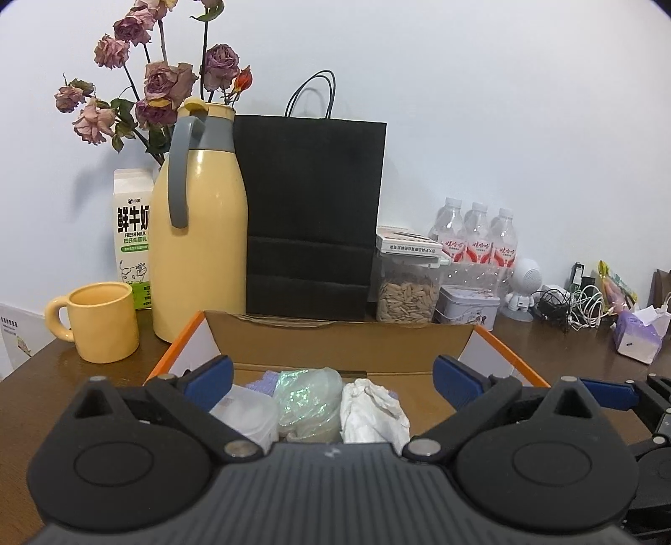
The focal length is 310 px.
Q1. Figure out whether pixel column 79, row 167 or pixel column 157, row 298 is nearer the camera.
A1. Pixel column 157, row 298, it seems.

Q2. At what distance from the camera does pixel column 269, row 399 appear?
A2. Looks like 7.1 inches.

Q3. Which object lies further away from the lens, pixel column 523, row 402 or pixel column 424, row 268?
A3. Pixel column 424, row 268 is more distant.

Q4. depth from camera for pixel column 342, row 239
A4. It's about 19.1 inches away.

